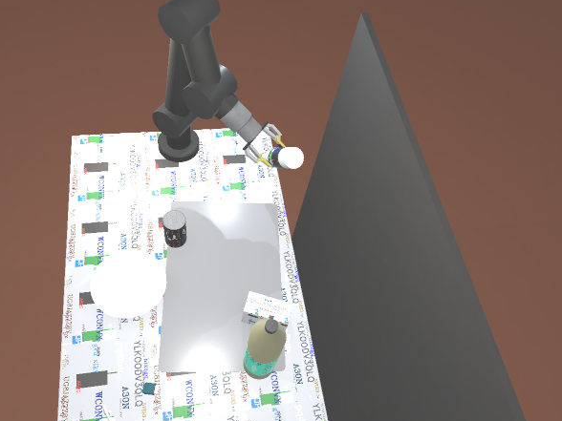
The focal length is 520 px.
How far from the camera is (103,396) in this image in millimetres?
1333

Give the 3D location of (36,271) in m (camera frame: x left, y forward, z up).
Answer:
(1.164, 2.449, -0.292)

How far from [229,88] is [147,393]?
839mm

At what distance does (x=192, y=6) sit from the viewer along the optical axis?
1.232 metres

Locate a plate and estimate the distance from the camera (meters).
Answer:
(128, 284), 1.496 meters

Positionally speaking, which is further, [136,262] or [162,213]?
[162,213]

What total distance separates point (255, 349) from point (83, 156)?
3.052 ft

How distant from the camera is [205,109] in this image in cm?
139.5

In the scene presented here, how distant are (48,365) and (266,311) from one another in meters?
1.327

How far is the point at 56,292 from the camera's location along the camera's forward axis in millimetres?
2409

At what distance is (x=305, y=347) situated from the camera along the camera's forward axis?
1.472m

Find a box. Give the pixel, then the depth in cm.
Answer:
(266, 309), 142.3 cm

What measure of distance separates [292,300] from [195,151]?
606mm

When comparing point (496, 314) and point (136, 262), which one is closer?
point (136, 262)

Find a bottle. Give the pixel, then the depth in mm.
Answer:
(284, 157), 1408 mm

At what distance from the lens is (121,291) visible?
148.2 cm

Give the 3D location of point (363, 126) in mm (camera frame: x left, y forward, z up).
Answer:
(-252, 1582, 257)

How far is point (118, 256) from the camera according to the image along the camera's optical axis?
1.520 meters

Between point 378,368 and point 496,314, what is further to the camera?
point 496,314

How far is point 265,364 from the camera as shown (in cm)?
128.0
